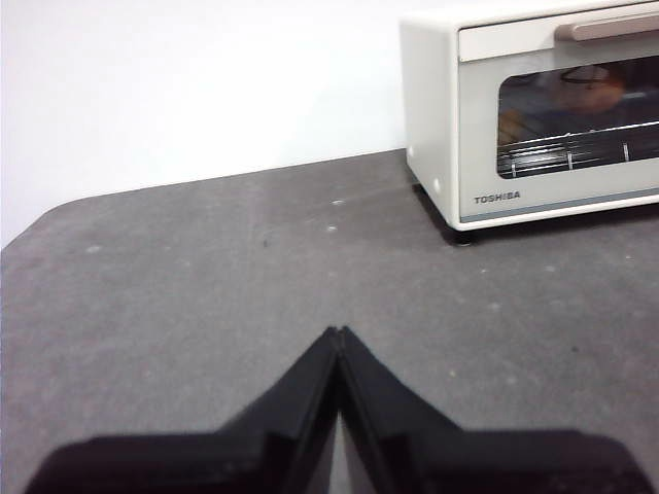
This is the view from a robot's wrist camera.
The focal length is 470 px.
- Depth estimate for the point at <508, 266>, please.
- Around 415 millimetres
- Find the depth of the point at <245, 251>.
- Around 506 millimetres
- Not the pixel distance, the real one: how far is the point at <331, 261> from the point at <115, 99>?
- Around 451 millimetres
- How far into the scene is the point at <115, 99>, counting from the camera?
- Around 686 millimetres
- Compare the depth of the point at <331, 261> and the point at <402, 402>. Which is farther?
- The point at <331, 261>
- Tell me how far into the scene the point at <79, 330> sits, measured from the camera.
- Around 410 millimetres
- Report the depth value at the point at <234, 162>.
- Around 752 millimetres
